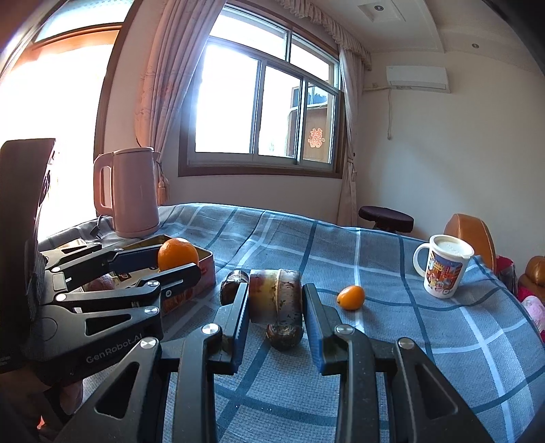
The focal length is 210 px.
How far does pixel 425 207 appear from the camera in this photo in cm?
189.5

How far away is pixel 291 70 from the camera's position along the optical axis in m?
1.485

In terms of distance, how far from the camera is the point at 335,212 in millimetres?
2448

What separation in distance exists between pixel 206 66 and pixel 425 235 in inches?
104.68

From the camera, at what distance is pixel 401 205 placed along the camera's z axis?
2.119 metres

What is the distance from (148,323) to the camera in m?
0.080

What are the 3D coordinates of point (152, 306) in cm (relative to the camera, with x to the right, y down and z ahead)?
(-6.3, 3.7, 9.0)

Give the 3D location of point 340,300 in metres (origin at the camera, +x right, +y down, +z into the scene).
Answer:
(0.091, 0.091, 0.272)

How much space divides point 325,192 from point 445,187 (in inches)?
55.53

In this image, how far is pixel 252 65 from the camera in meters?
1.289

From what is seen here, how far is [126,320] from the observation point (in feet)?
0.253

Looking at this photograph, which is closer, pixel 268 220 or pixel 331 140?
pixel 268 220

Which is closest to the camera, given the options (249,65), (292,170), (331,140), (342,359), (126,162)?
(342,359)

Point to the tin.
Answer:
(204, 264)

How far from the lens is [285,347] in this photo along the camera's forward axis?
0.197 m

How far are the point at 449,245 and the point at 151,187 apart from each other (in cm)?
70.0

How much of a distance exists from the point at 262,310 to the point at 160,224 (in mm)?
554

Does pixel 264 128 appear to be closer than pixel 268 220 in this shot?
No
